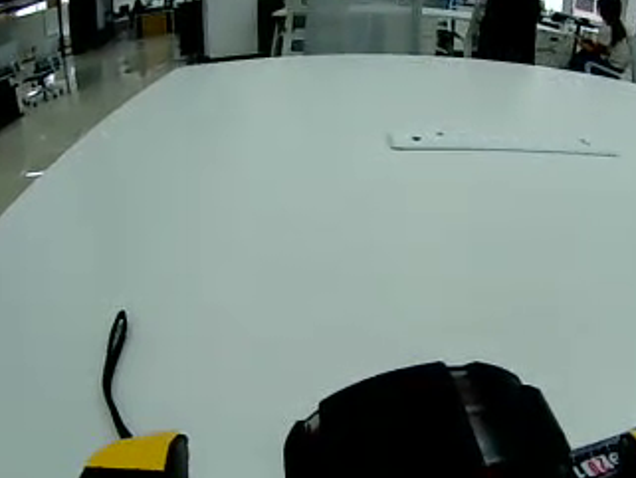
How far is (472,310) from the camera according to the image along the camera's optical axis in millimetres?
229

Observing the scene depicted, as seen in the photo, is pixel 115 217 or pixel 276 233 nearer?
pixel 276 233

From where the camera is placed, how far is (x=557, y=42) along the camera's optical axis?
2.652 meters

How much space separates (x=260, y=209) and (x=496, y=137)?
0.983 ft

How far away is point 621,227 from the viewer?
29.0 centimetres

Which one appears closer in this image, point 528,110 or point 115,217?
point 115,217

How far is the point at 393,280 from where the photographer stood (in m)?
0.256

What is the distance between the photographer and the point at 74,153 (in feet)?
1.658

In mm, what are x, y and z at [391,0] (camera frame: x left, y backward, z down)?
(-232, -1402, -912)

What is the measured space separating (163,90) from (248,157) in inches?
17.74

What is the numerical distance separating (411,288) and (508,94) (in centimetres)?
55.5

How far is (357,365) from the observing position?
204 mm

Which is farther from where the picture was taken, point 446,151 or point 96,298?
point 446,151

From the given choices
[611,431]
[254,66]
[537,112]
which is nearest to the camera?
[611,431]

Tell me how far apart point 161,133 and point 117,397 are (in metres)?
0.406

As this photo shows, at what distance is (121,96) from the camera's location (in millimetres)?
3955

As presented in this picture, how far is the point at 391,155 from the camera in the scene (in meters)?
0.417

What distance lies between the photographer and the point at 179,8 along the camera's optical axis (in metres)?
4.807

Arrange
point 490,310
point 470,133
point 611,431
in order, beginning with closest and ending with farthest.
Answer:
point 611,431 → point 490,310 → point 470,133

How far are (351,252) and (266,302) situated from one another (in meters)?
0.071

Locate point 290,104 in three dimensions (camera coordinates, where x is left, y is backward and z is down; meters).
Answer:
(0.046, -0.590, -0.194)

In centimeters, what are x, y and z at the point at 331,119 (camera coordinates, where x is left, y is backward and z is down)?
(-1.4, -51.9, -15.1)

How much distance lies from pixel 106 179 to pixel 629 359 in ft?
1.617
